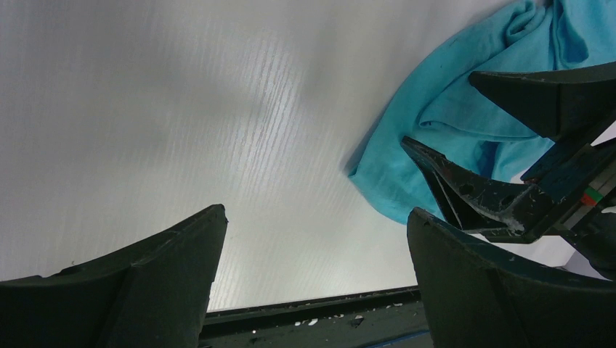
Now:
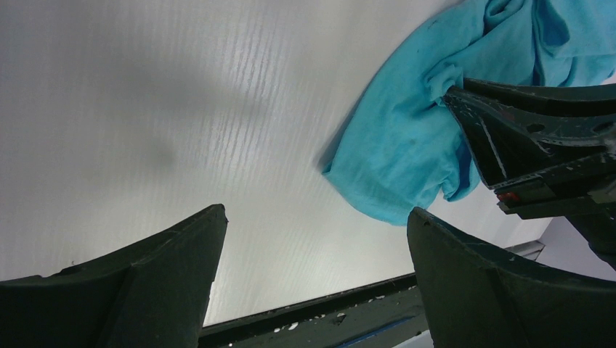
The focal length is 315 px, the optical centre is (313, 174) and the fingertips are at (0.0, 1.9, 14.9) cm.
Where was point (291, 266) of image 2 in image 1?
[315, 261]
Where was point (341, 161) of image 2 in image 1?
[366, 165]
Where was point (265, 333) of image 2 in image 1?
[286, 325]
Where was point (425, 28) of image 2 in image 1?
[446, 46]
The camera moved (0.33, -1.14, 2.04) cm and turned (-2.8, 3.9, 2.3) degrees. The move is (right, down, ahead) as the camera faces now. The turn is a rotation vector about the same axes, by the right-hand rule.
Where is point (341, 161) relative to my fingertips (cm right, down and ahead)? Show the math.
Match in image 1: (366, 165)
Lens distortion: small
Corrected for the turn = (366, 165) rotated by (2.8, -3.9, -2.3) degrees = (344, 148)
Disparity in y = 148 − 161 = -13 px
Pixels from centre = 148 − 174 = -26 px
Depth = (focal length × move down − pixels from centre × move ahead) ÷ disparity = (315 × (-1.14) − (-26) × 2.04) ÷ (-13) = (-359.1 − (-53.04)) ÷ (-13) = -306.06 ÷ (-13) = 23.5 cm
Right of the camera = (x − centre x) × depth ÷ focal length = (341 − 313) × 23.5 ÷ 315 = 2.1 cm
Down from the camera = (y − centre y) × depth ÷ focal length = (161 − 174) × 23.5 ÷ 315 = -1.0 cm
From the fingertips = (right, down, depth) − fingertips = (2.1, -1.0, 23.5) − (0.0, 1.9, 14.9) = (2.1, -2.9, 8.6) cm
Would closing now pinch that exact spot? no
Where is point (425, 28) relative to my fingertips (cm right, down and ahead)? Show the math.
Match in image 1: (446, 46)
Lens distortion: small
Corrected for the turn = (446, 46) rotated by (2.8, -3.9, -2.3) degrees = (418, 26)
Disparity in x = 418 − 425 = -7 px, too small to triangulate
Depth ≈ 21.4 cm
Right of the camera = (x − centre x) × depth ÷ focal length = (425 − 313) × 21.4 ÷ 315 = 7.6 cm
Down from the camera = (y − centre y) × depth ÷ focal length = (28 − 174) × 21.4 ÷ 315 = -9.9 cm
From the fingertips = (right, down, depth) − fingertips = (7.6, -9.9, 21.4) − (0.0, 1.9, 14.9) = (7.6, -11.8, 6.5) cm
Would closing now pinch that exact spot? no
